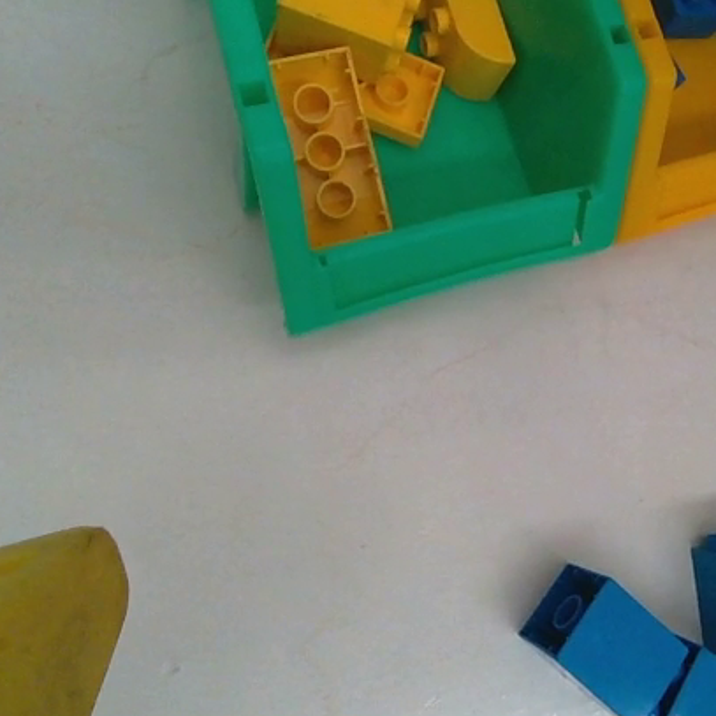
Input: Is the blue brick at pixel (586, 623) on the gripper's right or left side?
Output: right
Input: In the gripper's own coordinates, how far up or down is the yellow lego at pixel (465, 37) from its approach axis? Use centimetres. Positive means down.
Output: -5.1
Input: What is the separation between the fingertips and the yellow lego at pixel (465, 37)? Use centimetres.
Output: 20.2
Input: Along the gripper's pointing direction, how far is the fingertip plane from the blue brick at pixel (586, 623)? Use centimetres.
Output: 8.7
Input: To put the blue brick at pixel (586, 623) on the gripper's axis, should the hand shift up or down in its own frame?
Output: down
